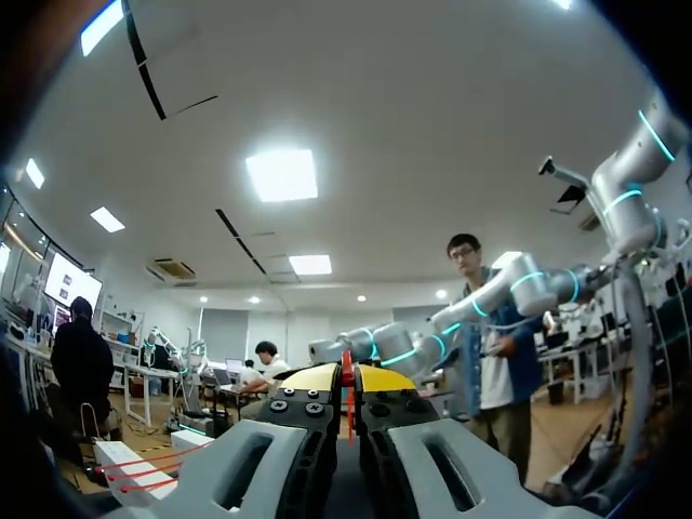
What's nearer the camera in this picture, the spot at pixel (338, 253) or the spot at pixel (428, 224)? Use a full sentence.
Of the spot at pixel (338, 253) and the spot at pixel (428, 224), the shallower in depth is the spot at pixel (428, 224).
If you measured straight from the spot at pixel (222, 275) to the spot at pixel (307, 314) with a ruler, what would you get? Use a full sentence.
The Euclidean distance from the spot at pixel (222, 275) to the spot at pixel (307, 314) measures 2.29 metres.
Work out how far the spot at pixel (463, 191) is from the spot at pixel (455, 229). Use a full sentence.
The spot at pixel (455, 229) lies at a distance from the spot at pixel (463, 191) of about 0.74 metres.
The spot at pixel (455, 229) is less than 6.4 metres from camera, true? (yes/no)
Yes.
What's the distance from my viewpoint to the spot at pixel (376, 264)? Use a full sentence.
From the lens, the spot at pixel (376, 264) is about 3.62 metres away.
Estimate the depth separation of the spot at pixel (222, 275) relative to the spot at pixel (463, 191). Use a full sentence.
The difference in camera distance, the spot at pixel (222, 275) minus the spot at pixel (463, 191), is 1.54 metres.
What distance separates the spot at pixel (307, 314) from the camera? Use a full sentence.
The camera sees the spot at pixel (307, 314) at a depth of 5.30 metres.
